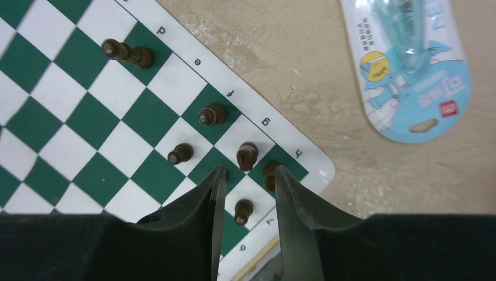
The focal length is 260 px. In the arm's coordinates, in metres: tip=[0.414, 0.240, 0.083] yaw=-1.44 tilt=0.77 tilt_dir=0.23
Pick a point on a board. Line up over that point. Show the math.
Board: at (97, 114)
Spot straight below the gripper: (256, 156)
Offset right in the picture ≈ -0.136 m
Offset up in the picture ≈ 0.032 m
Picture right, in the arm's axes = (cos(yaw), sin(yaw)) = (cos(-1.44), sin(-1.44)) = (0.130, -0.991)
Picture up, in the arm's axes = (-sin(yaw), cos(yaw)) = (0.991, 0.130)
Move = offset right × picture right + offset up × picture up = -0.136 × (0.130, -0.991) + 0.032 × (0.991, 0.130) = (0.014, 0.139) m
Target = tip + move = (0.414, 0.240) + (0.014, 0.139) = (0.428, 0.379) m
Length of the move = √(0.014² + 0.139²) = 0.140 m
Lined up before the move (within 0.02 m)? 0.140 ≥ 0.02, so no
